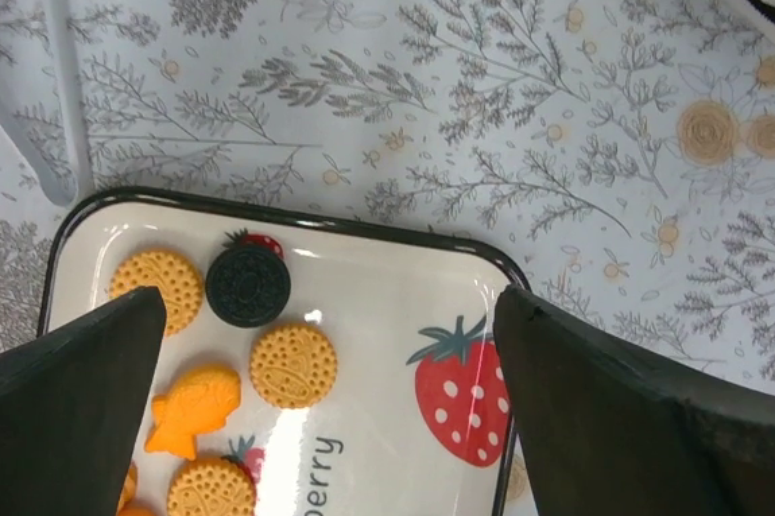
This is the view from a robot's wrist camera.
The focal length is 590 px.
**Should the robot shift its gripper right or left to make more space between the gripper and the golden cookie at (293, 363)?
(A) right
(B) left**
(A)

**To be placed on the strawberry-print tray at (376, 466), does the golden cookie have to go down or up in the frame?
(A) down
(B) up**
(A)

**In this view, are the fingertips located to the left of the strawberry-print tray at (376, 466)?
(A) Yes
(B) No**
(A)

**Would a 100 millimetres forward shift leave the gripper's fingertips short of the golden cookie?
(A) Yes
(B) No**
(B)

